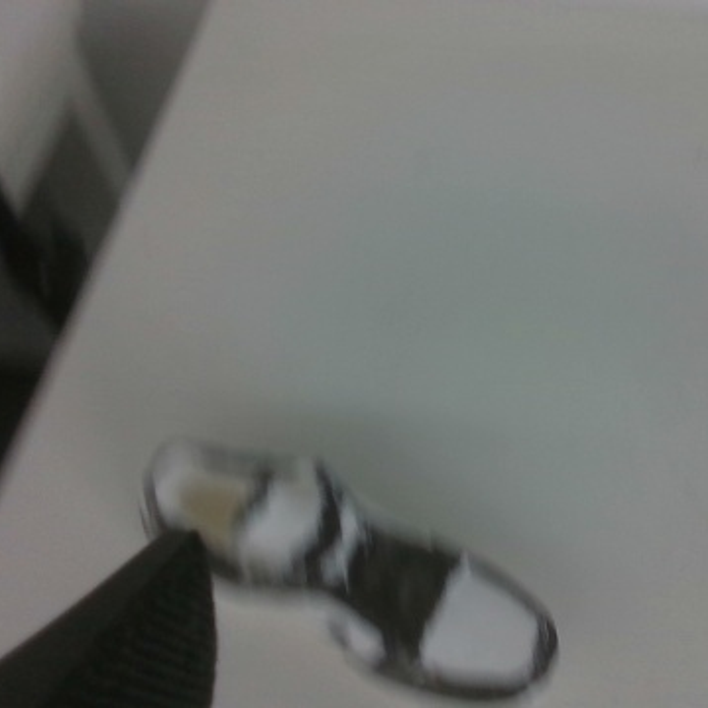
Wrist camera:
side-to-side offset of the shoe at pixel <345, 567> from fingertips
4.2 cm left.
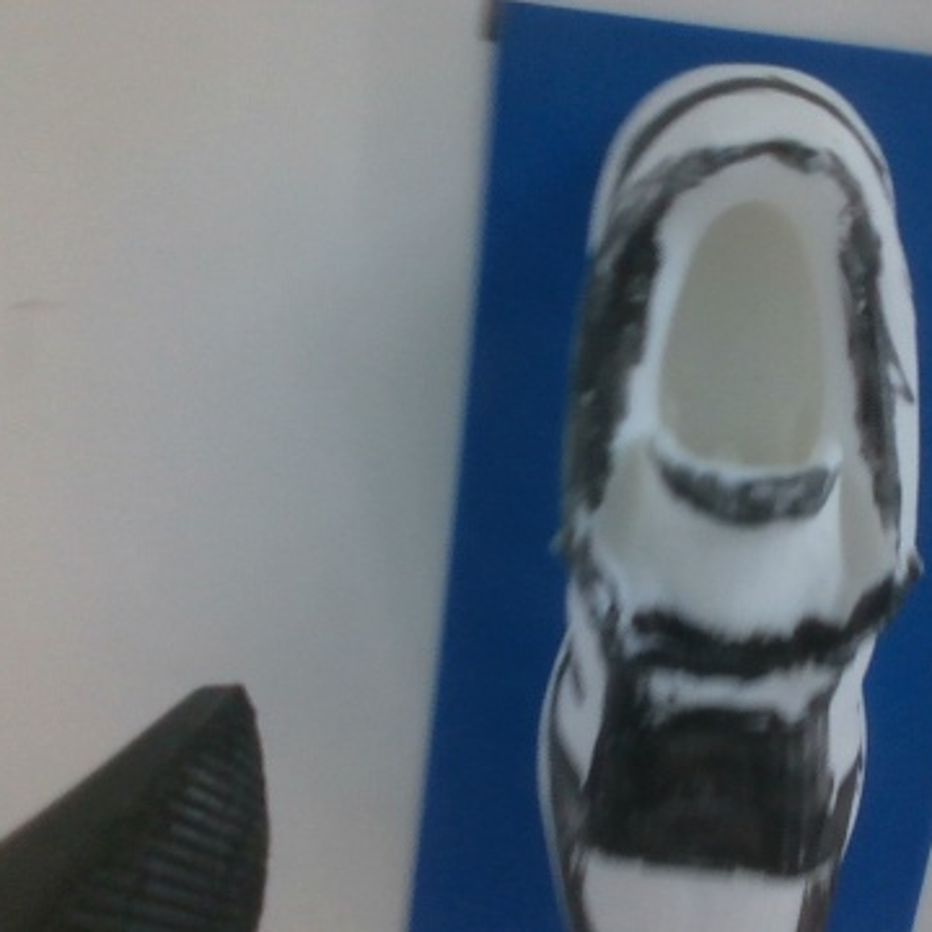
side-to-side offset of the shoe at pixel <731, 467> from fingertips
1.3 cm right.
